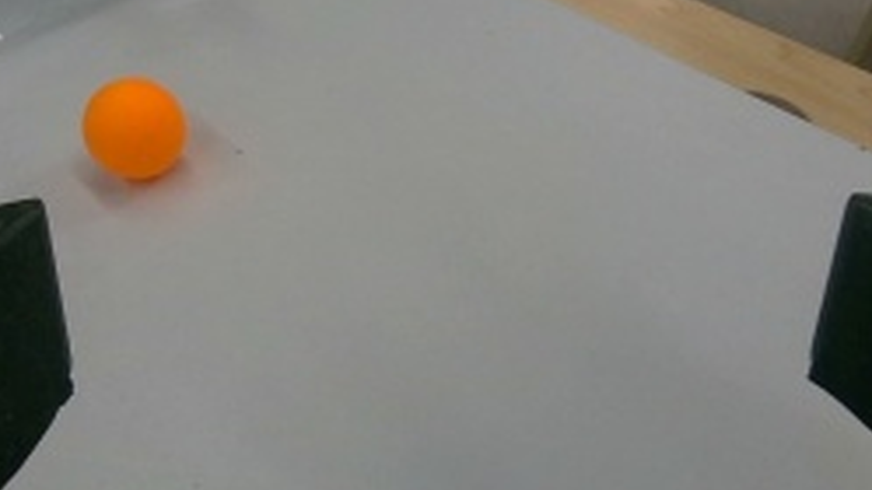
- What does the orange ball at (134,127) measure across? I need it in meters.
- 0.037 m
